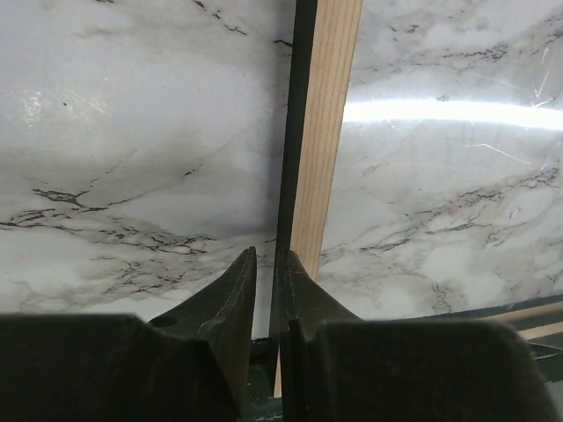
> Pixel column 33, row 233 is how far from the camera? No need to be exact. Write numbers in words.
Fourteen centimetres.
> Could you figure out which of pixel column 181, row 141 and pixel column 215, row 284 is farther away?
Pixel column 181, row 141.
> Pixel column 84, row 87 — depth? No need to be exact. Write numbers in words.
Eleven centimetres.
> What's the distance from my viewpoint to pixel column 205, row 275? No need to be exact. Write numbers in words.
Seventeen centimetres.
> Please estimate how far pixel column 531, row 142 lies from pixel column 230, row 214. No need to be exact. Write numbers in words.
Sixteen centimetres.
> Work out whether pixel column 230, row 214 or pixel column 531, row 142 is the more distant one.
Pixel column 531, row 142.
